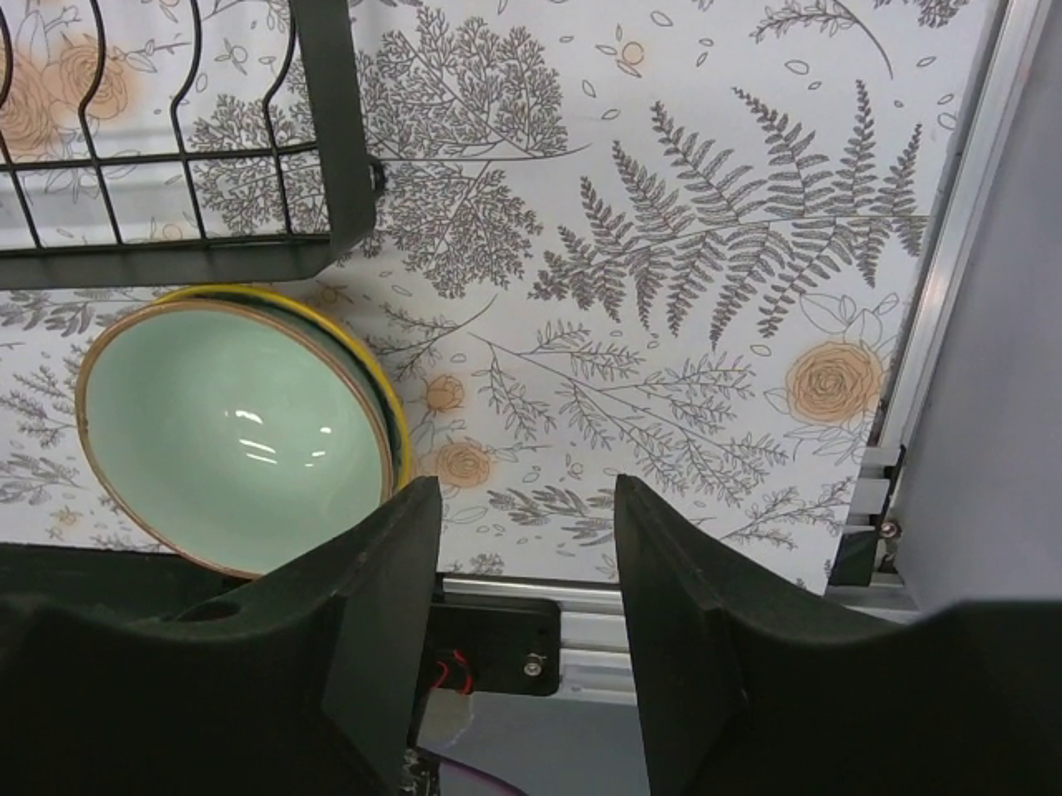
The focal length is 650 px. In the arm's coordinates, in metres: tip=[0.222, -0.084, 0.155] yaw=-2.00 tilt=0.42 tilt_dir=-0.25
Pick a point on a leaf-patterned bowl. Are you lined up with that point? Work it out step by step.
Leaf-patterned bowl: pixel (253, 297)
Spot straight below the gripper: (557, 301)
Offset right in the image ~ -0.103 m
Offset up in the image ~ 0.017 m
Image right, in the arm's axes = (cos(yaw), sin(yaw)) = (cos(-2.00), sin(-2.00)) = (-0.416, -0.909)
Image up, in the arm's axes = (-sin(yaw), cos(yaw)) = (0.909, -0.416)
Move = offset right * image right + offset up * image up = -0.103 * (-0.416, -0.909) + 0.017 * (0.909, -0.416) = (0.058, 0.087) m
Goal = tip + move = (0.222, -0.084) + (0.058, 0.087) = (0.280, 0.003) m
Length of the move = sqrt(0.058**2 + 0.087**2) = 0.105 m
Lined up (within 0.02 m)? 0.105 >= 0.02, so no
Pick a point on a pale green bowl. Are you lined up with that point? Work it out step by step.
Pale green bowl: pixel (234, 431)
Spot straight below the gripper: (557, 301)
Offset right in the image ~ -0.133 m
Offset up in the image ~ -0.049 m
Image right, in the arm's axes = (cos(yaw), sin(yaw)) = (cos(-2.00), sin(-2.00)) = (-0.416, -0.909)
Image up, in the arm's axes = (-sin(yaw), cos(yaw)) = (0.909, -0.416)
Move = offset right * image right + offset up * image up = -0.133 * (-0.416, -0.909) + (-0.049) * (0.909, -0.416) = (0.011, 0.141) m
Goal = tip + move = (0.222, -0.084) + (0.011, 0.141) = (0.233, 0.057) m
Length of the move = sqrt(0.011**2 + 0.141**2) = 0.141 m
Lined up (within 0.02 m)? 0.141 >= 0.02, so no
